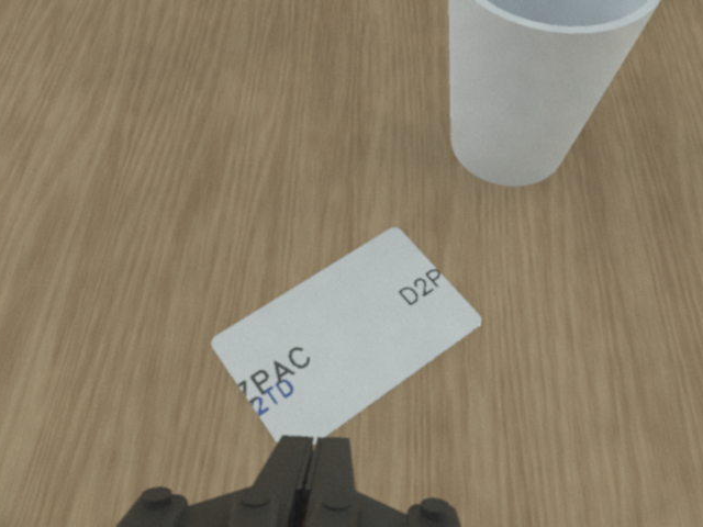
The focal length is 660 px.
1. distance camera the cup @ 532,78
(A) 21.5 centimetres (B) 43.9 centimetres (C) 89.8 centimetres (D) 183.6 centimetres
A
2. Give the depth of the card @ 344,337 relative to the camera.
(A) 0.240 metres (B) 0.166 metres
A
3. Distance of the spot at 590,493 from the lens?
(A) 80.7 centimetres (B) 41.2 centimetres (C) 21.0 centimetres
C
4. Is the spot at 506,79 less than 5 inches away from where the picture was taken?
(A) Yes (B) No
B
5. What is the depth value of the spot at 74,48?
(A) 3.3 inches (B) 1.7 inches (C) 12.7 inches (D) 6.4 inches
C
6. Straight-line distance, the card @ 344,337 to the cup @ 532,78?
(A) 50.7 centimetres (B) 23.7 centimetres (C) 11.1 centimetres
C
